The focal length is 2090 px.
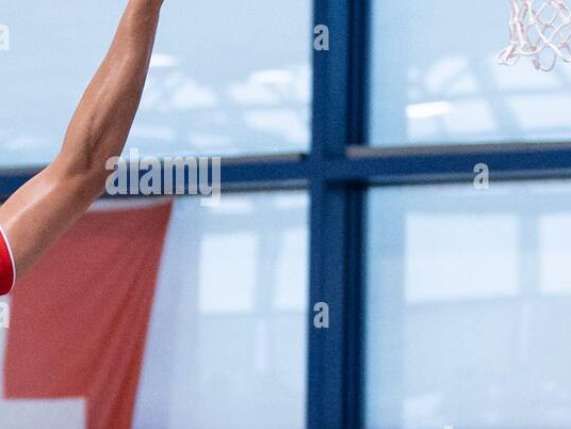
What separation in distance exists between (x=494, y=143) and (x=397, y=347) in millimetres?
854

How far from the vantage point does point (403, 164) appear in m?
7.92

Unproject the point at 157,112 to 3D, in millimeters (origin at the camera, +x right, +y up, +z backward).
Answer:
(-512, 407, -8331)

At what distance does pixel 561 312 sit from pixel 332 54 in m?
1.32

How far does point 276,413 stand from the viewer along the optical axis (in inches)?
317

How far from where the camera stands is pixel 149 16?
4.34 m

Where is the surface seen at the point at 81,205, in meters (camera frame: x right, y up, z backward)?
(-0.44, 0.02, -4.47)

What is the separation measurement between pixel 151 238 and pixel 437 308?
1.16 meters

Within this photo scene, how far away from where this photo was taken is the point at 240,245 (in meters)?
8.17

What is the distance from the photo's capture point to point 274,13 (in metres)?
8.27

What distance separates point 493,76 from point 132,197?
58.7 inches

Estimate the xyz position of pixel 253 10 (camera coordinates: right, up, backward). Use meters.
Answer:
(-0.13, 0.81, -8.32)

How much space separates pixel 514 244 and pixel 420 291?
1.31ft

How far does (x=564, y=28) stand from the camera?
7.67 meters

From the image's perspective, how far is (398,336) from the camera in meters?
8.00

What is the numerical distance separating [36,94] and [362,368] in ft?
5.88

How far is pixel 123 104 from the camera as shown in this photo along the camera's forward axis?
435 cm

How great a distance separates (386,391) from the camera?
7.99 metres
